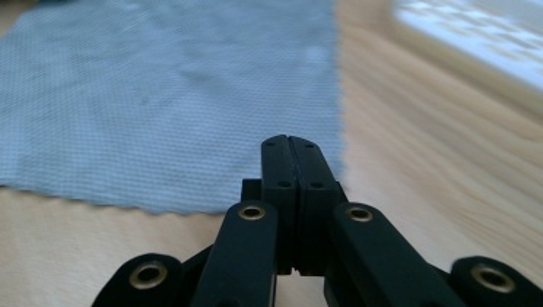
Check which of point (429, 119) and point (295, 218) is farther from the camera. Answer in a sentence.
Comparing point (295, 218) and point (429, 119), the more distant object is point (429, 119).
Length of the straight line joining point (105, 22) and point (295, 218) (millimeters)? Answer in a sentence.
From point (105, 22) to point (295, 218) it is 232 mm.
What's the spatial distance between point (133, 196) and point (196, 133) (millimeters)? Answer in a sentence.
Point (196, 133) lies at a distance from point (133, 196) of about 45 mm.
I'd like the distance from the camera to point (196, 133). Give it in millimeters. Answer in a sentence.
Point (196, 133) has a depth from the camera of 168 mm.
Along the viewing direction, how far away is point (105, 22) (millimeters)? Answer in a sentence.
In camera coordinates, point (105, 22) has a depth of 234 mm.
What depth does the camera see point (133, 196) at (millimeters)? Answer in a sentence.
From the viewpoint of this photo, point (133, 196) is 146 mm away.
